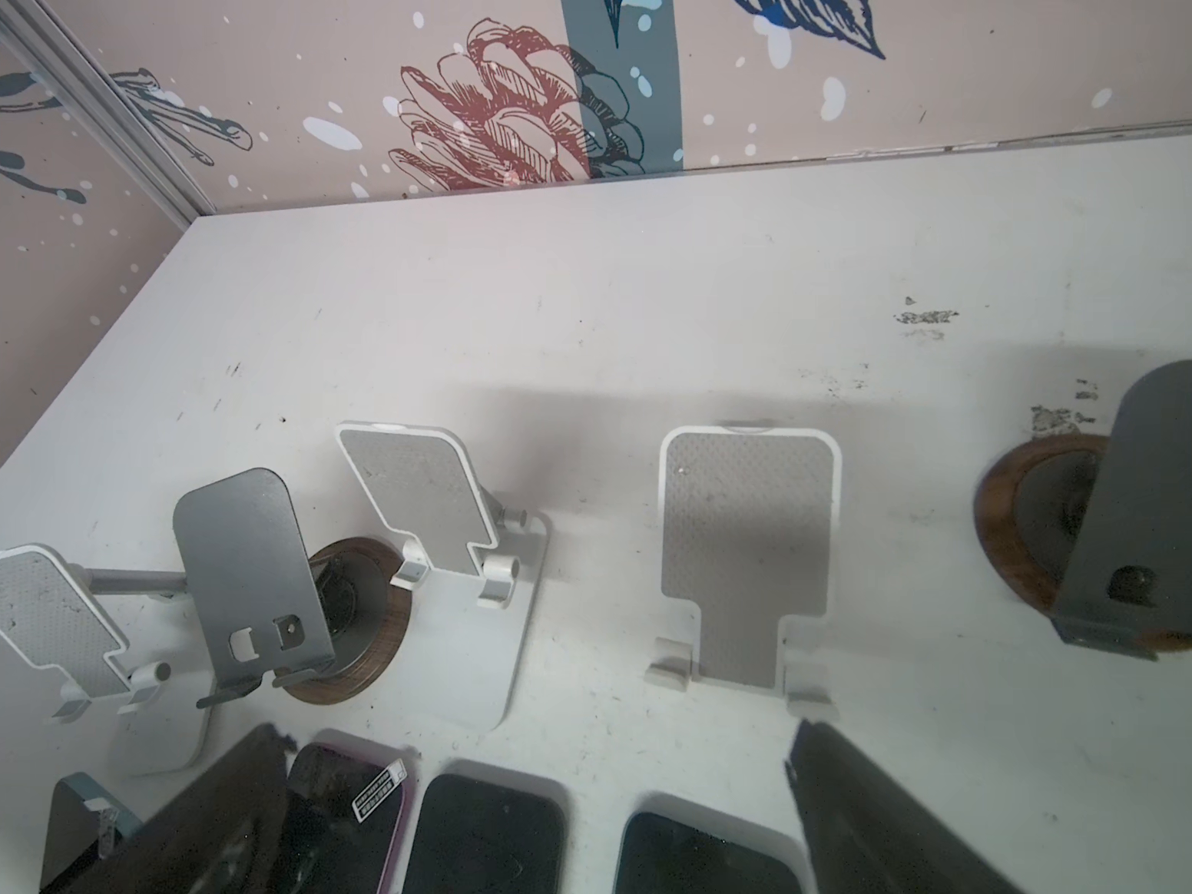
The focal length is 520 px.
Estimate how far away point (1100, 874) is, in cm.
18.4
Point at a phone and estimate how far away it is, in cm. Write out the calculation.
Position in the image: (487, 839)
Opposite edges: (413, 846), (559, 865)
Size in the image = √((559 − 413)² + (865 − 846)²) = 147 px
Real size ≈ 6.9 cm
Depth = focal length × real size / size in the image = 520 × 6.9 / 147 = 24.4 cm
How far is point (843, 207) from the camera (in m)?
0.366
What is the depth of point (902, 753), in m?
0.215
